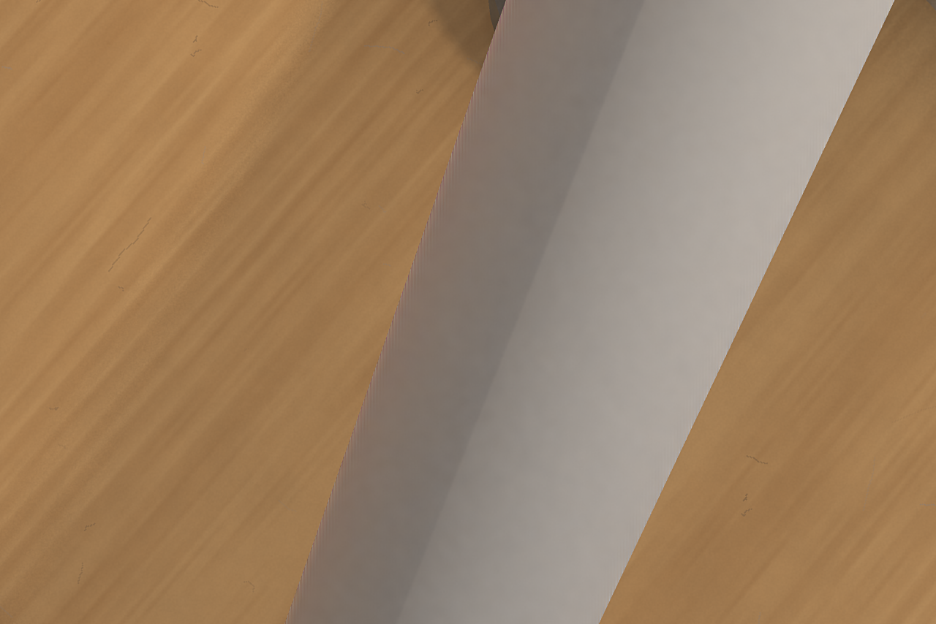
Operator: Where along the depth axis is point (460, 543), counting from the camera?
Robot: 0.457 m
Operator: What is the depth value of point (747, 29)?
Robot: 0.382 m
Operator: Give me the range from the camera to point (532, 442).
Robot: 0.439 m
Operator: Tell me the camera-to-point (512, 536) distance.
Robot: 0.453 m
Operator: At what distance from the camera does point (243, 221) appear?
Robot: 0.737 m
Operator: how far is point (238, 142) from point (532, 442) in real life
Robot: 0.322 m
